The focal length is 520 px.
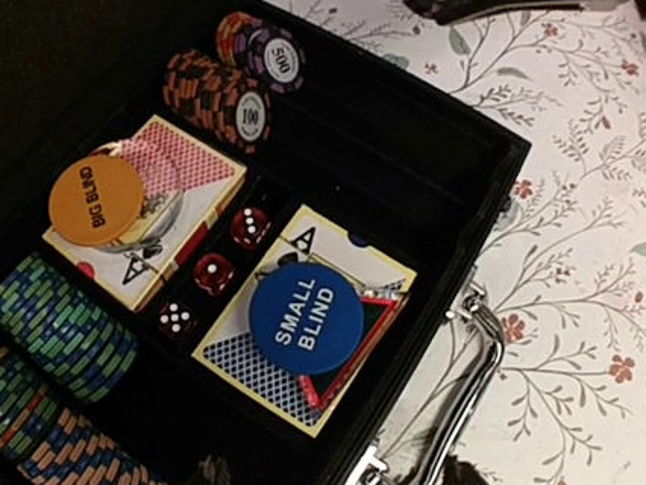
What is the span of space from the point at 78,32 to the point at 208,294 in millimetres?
154

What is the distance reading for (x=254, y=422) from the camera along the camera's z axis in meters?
0.214

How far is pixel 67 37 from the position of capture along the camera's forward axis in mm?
233

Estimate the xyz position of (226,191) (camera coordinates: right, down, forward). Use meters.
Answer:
(-0.048, -0.025, 0.252)

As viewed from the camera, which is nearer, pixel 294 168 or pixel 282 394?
pixel 282 394

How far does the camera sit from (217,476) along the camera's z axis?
0.088 metres

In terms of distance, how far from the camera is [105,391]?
7.71 inches

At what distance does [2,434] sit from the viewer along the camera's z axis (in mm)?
180

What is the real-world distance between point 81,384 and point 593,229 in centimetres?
29.2

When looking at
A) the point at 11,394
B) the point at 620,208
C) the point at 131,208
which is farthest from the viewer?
the point at 620,208

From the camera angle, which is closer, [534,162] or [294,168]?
[294,168]

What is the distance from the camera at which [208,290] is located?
0.240 meters

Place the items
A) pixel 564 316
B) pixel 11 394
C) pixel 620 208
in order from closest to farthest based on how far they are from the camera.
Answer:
pixel 11 394 → pixel 564 316 → pixel 620 208

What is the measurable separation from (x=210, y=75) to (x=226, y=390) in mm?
159

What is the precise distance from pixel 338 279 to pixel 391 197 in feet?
0.241

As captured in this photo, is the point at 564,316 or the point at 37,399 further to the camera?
the point at 564,316

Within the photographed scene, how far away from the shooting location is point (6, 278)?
205mm

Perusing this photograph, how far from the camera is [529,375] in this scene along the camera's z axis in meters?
0.251

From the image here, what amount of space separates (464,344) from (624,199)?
0.156m

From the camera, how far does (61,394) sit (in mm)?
205

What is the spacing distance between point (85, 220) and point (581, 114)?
321 mm

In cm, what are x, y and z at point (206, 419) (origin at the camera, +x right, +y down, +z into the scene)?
(-5.1, 7.7, 21.4)

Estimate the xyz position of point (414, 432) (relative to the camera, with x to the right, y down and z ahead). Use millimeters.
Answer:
(44, 92, 236)
